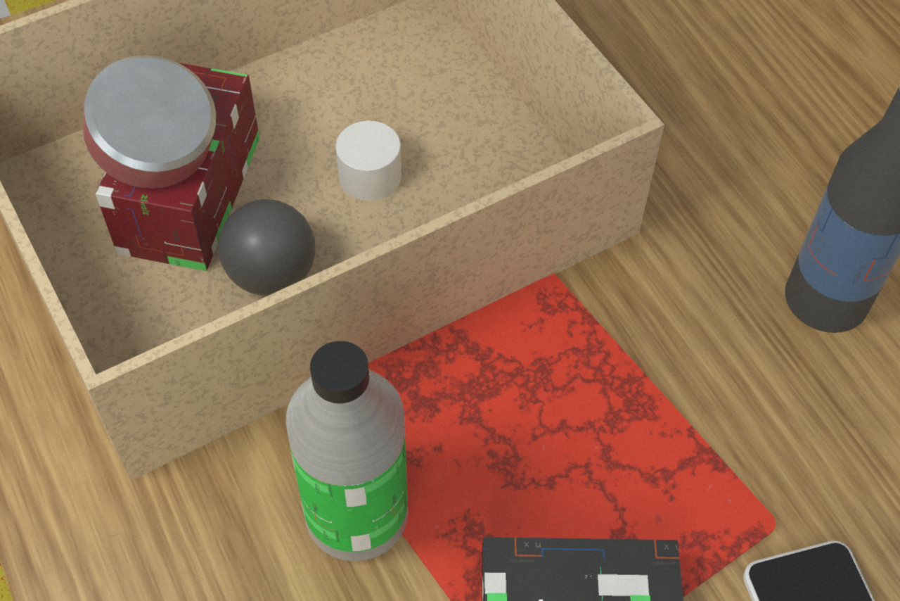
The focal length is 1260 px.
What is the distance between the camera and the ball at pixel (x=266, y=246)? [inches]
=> approx. 33.1 inches
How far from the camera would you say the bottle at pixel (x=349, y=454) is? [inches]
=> approx. 26.5 inches
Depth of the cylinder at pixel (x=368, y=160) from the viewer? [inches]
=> approx. 35.9 inches
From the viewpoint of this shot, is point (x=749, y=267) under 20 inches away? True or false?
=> false
